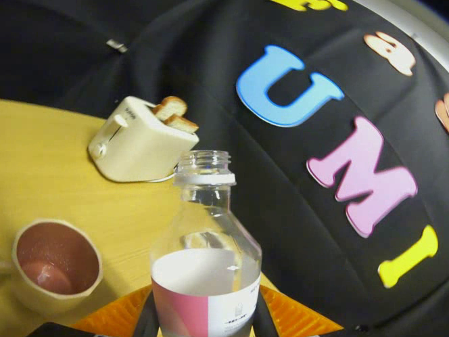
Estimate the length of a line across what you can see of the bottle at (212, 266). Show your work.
Real span ≈ 5.5 cm
Edge pixels: (151, 266), (260, 266)
Span in pixels = 260 - 151 = 109 px
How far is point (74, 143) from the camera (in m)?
0.468
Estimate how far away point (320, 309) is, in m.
0.657
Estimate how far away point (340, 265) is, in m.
0.626
